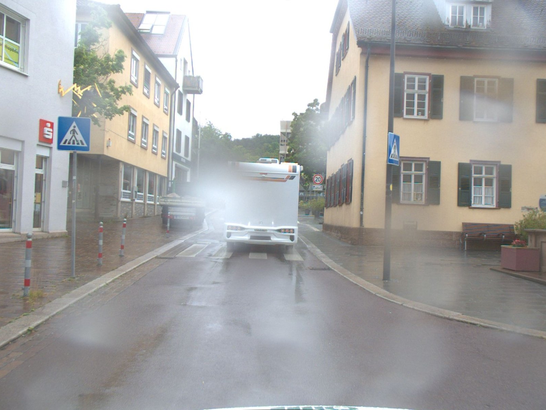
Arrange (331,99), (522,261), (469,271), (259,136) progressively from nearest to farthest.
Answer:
(522,261) → (259,136) → (469,271) → (331,99)

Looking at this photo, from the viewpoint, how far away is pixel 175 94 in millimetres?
44854

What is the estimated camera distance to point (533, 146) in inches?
802

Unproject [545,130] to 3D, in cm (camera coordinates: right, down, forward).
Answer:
(1019, -266, 2037)

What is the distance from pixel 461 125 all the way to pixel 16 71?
597 inches

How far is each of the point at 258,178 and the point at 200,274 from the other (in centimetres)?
534

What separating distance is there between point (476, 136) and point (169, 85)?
28.7 m

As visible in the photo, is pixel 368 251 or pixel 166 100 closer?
pixel 368 251

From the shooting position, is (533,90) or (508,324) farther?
(533,90)

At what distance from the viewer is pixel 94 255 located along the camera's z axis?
12.1 m

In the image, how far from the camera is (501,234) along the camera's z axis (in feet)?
65.2

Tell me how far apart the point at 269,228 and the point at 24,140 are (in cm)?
770

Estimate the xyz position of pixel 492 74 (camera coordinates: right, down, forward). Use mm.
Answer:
(8216, -4647, 20436)

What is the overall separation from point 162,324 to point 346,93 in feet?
63.4

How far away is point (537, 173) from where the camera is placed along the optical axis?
20.3 m

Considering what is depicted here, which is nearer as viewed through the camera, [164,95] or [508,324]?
[508,324]

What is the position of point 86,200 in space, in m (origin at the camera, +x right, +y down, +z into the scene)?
(-10.19, -0.24, 30.34)

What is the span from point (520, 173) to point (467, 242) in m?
3.35

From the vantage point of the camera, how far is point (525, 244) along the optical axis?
42.0 feet

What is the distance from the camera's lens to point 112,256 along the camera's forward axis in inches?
481

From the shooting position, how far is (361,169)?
20319 millimetres

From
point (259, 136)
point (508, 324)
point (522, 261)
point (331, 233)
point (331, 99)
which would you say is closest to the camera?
point (508, 324)

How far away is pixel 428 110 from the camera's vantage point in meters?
20.5
